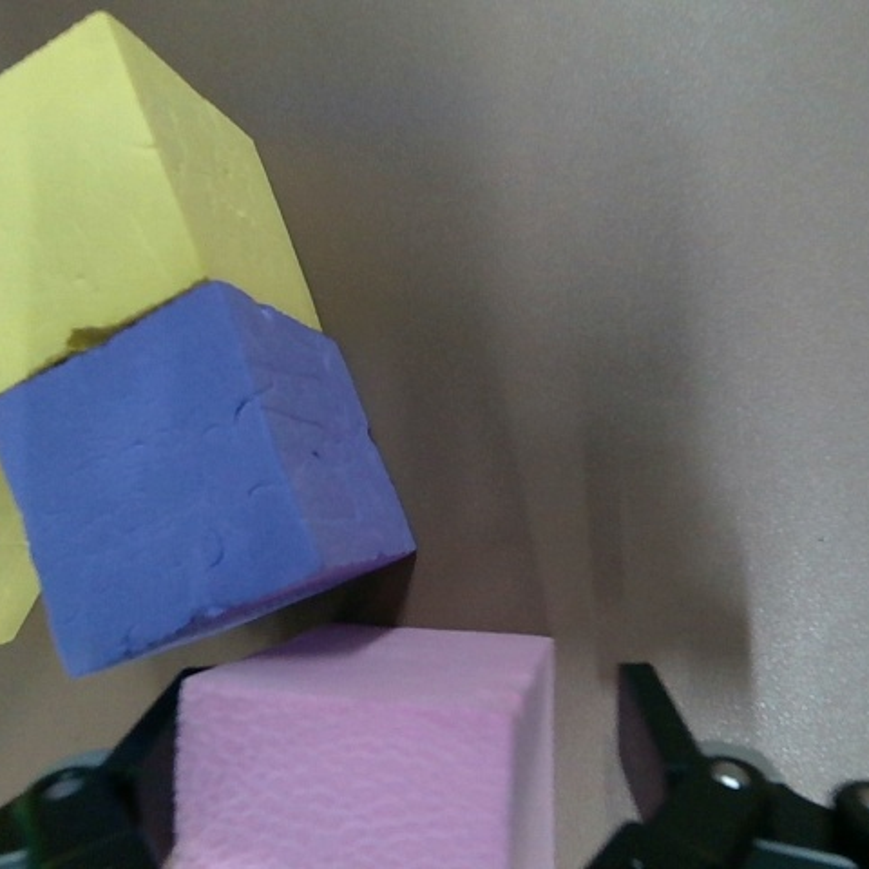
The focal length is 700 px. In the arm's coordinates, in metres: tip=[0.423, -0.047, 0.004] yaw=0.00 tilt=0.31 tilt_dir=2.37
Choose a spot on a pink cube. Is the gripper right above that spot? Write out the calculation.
Pink cube: at (361, 748)
Spot straight below the gripper: (420, 692)
Error right in the picture ≈ 0.005 m (as if seen from straight overhead; perspective puts the point's pixel left of the landing spot)
Error up in the picture ≈ 0.004 m
Picture right, in the arm's axes = (cos(yaw), sin(yaw)) = (cos(0.00), sin(0.00)) = (1.000, 0.000)
Picture up, in the arm's axes = (-sin(yaw), cos(yaw)) = (0.000, 1.000)
Move = error right * picture right + error up * picture up = 0.005 * (1.000, 0.000) + 0.004 * (0.000, 1.000) = (0.005, 0.004) m
New position = tip + move = (0.423, -0.047) + (0.005, 0.004) = (0.428, -0.043) m
Distance to move = sqrt(0.005^2 + 0.004^2) = 0.006 m
Lined up (within 0.02 m)? 0.006 < 0.02, so yes
